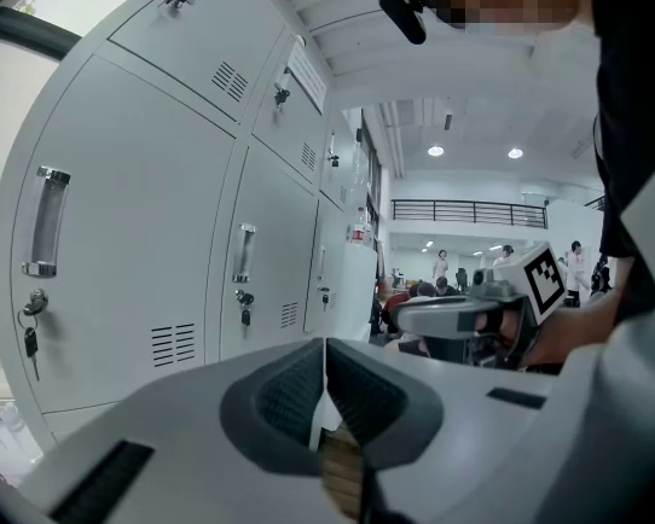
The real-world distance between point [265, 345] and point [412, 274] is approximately 551.1 centimetres.
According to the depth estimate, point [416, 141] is 465.3 centimetres from the camera.
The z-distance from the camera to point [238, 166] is 28.1 centimetres.
